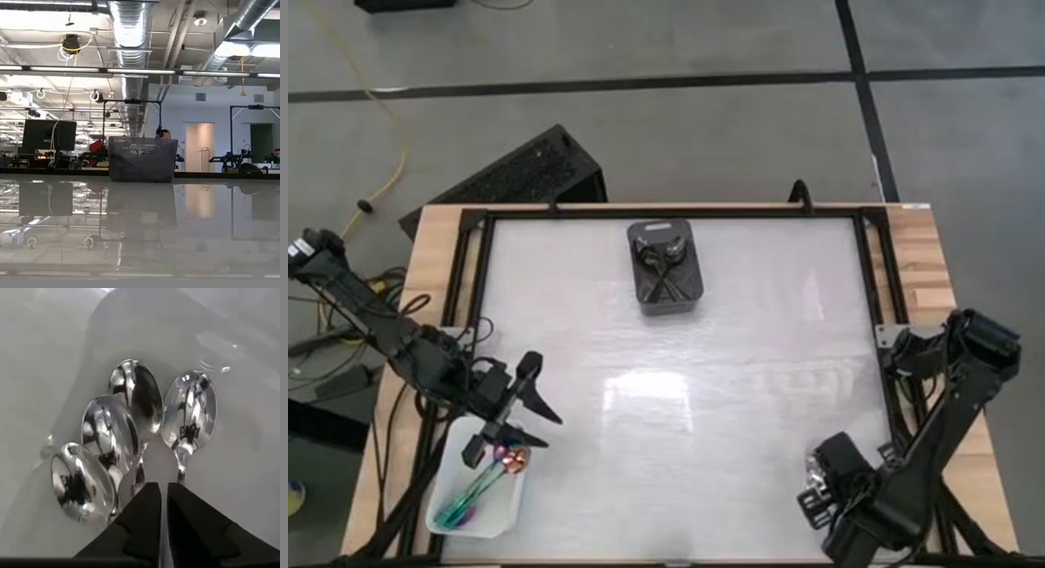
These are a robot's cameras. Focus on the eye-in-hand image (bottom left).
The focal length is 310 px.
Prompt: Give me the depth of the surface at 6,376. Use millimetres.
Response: It's about 186 mm away.

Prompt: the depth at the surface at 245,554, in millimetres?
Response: It's 60 mm away.

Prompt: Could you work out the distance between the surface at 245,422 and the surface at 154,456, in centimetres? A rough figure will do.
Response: The distance is about 7 cm.

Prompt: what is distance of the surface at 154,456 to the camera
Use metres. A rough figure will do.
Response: Its depth is about 0.19 m.

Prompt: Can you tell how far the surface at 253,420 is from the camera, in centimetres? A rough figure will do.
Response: It's 21 cm away.

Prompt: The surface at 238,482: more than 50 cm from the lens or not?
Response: no

